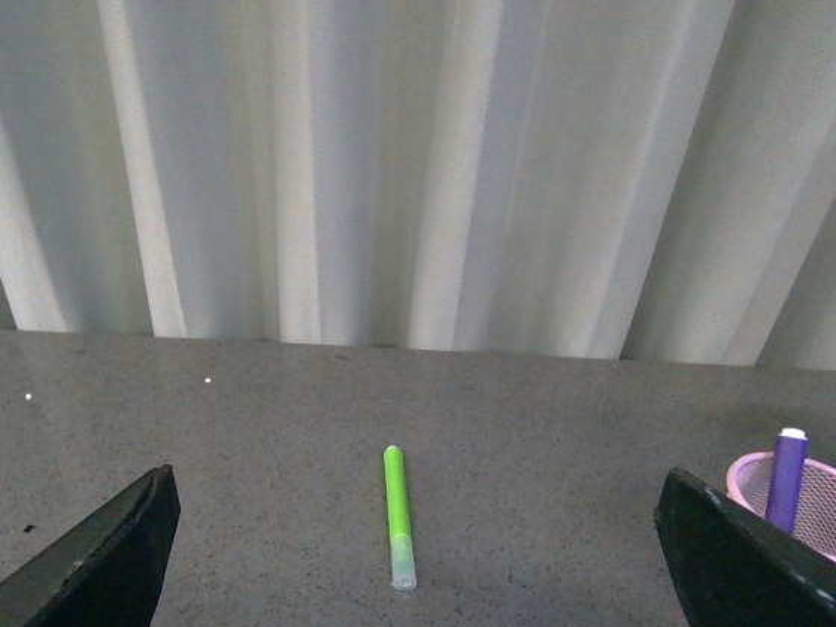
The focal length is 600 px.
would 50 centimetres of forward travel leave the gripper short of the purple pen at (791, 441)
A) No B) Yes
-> A
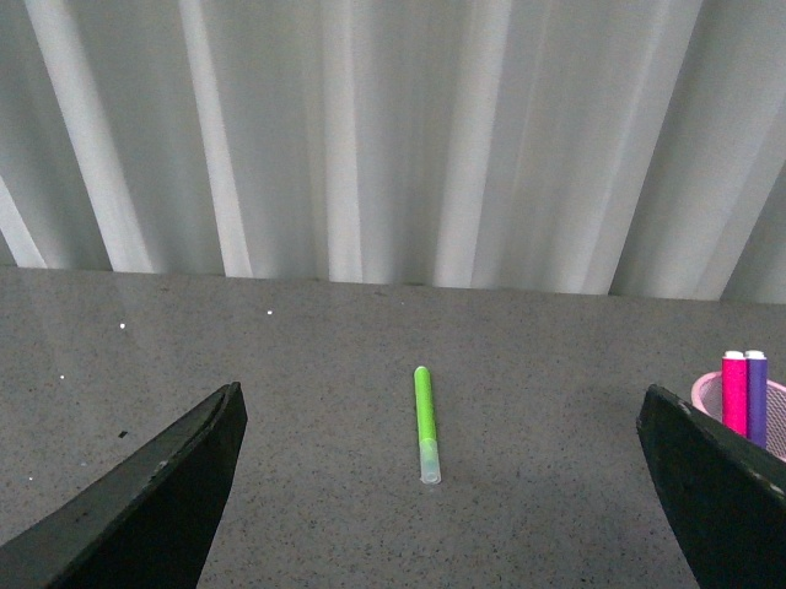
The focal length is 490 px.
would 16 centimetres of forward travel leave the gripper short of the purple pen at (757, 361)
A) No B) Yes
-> B
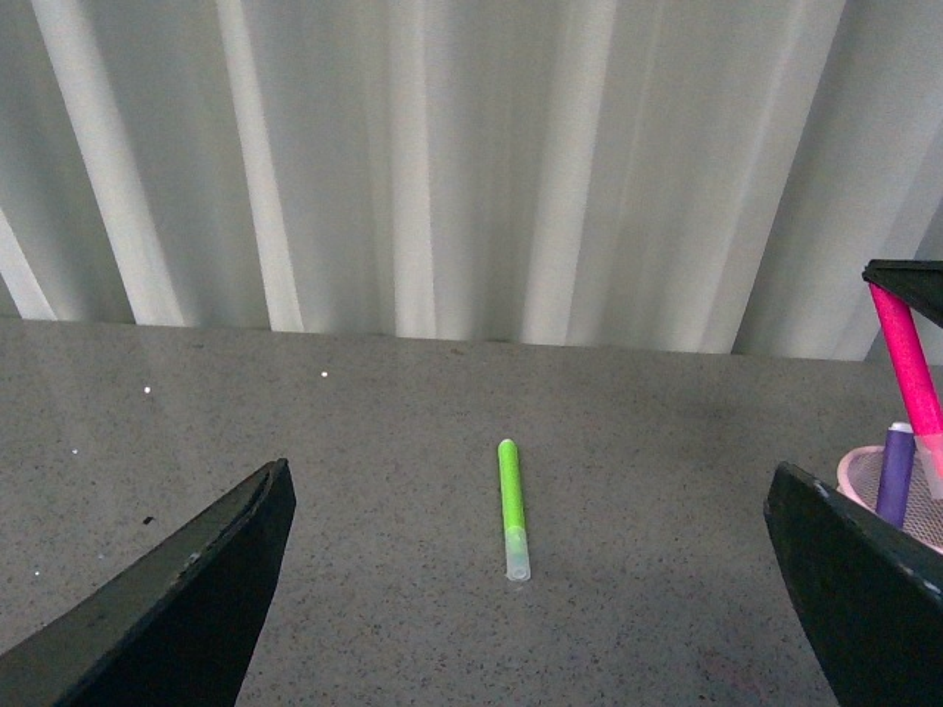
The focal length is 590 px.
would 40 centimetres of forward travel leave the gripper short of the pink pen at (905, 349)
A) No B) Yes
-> A
